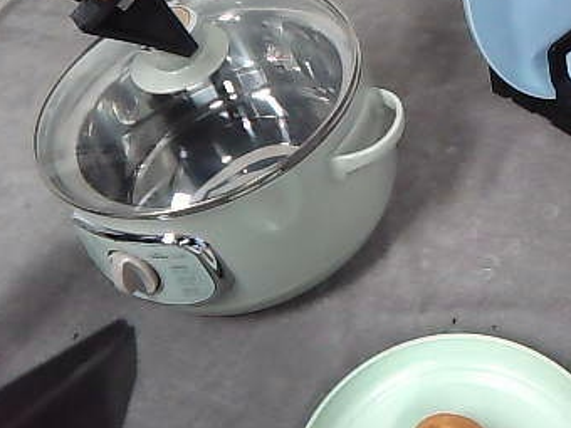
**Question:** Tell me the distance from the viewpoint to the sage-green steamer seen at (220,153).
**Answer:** 65.6 cm

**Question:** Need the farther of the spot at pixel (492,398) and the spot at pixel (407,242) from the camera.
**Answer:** the spot at pixel (407,242)

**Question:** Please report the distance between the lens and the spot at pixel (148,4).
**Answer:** 49.7 cm

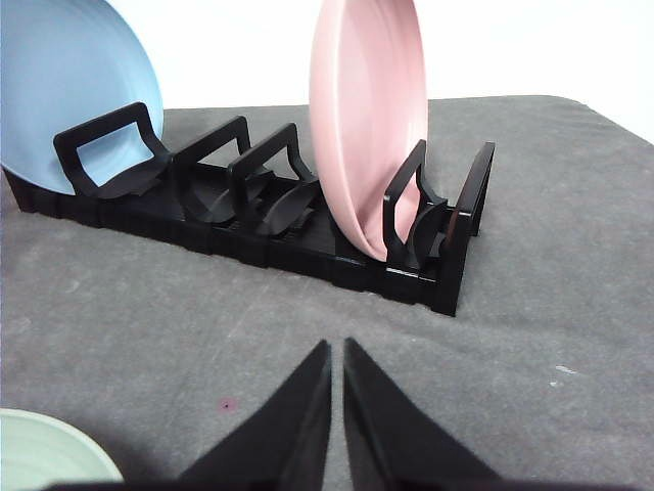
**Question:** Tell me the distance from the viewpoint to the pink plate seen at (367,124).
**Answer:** 35.0 cm

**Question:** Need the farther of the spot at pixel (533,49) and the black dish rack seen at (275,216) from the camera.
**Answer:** the spot at pixel (533,49)

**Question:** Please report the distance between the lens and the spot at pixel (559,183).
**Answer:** 47.4 cm

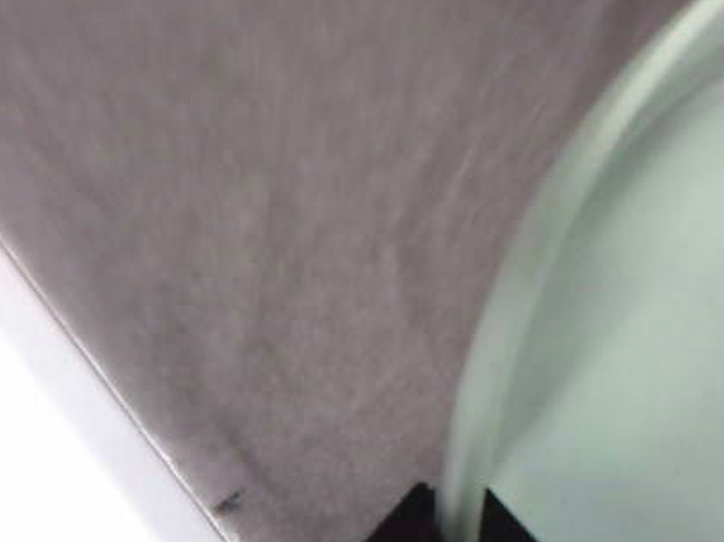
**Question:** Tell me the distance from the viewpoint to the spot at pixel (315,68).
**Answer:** 26.3 cm

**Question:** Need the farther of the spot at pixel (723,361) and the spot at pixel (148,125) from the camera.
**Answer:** the spot at pixel (148,125)

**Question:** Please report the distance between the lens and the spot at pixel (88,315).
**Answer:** 25.7 cm

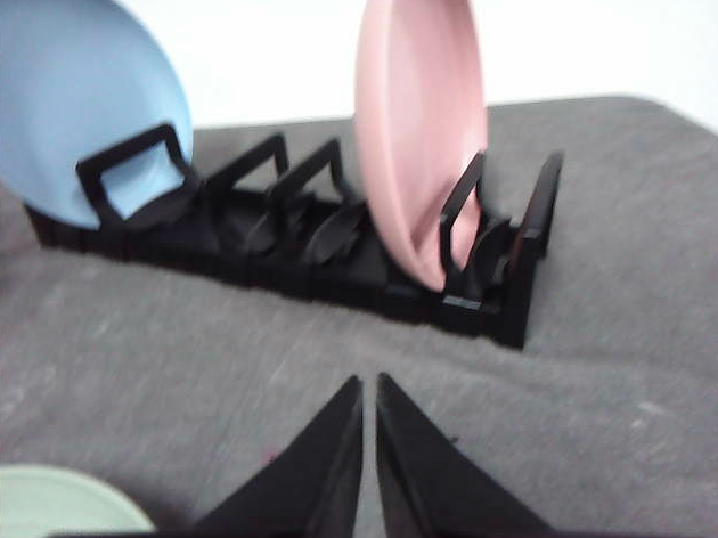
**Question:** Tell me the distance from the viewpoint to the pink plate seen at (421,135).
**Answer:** 35.3 cm

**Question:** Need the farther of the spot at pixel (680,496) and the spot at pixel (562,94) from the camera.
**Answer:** the spot at pixel (562,94)

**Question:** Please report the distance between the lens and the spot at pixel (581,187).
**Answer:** 48.3 cm

